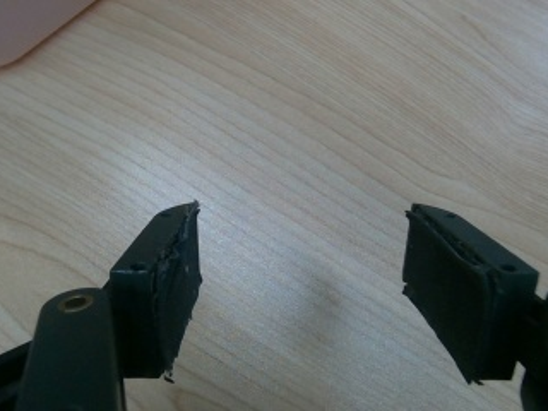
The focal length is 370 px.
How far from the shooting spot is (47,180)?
0.14m

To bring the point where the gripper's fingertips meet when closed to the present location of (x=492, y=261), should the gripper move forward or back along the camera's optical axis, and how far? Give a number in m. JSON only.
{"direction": "back", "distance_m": 0.042}

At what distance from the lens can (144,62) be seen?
162 mm

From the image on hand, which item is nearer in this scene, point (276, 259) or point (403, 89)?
point (276, 259)

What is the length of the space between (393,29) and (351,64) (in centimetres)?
3.4

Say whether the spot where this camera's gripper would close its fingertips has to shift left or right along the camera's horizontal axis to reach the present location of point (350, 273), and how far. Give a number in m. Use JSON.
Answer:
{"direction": "right", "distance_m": 0.021}

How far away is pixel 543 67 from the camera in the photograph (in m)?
0.20

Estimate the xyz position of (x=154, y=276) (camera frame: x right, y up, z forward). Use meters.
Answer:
(-0.022, -0.013, 0.068)

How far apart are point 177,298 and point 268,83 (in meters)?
0.12

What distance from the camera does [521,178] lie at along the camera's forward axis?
169 millimetres

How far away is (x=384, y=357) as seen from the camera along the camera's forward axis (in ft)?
0.44

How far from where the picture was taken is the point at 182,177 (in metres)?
0.15

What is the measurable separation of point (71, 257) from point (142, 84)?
0.08 metres

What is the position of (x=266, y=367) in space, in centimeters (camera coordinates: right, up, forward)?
(-0.3, -5.5, 12.7)

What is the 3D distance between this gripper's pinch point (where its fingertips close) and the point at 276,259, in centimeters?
3.2

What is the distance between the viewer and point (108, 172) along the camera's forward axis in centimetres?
14.3

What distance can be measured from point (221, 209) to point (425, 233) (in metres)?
0.08

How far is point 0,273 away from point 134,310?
9.1cm

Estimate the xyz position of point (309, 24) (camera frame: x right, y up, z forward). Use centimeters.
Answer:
(1.7, 8.9, 18.3)

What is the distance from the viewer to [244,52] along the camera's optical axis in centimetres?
17.2

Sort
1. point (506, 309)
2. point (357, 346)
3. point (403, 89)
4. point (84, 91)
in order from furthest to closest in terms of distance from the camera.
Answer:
1. point (403, 89)
2. point (84, 91)
3. point (357, 346)
4. point (506, 309)

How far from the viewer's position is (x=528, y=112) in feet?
0.60

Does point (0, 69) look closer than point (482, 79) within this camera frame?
Yes

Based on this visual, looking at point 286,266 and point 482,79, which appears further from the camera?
point 482,79

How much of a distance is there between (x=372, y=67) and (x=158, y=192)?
0.12 metres

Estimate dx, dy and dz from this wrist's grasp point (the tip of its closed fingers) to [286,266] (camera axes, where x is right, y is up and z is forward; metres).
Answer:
(-0.003, -0.016, 0.027)

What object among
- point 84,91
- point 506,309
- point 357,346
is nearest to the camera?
point 506,309
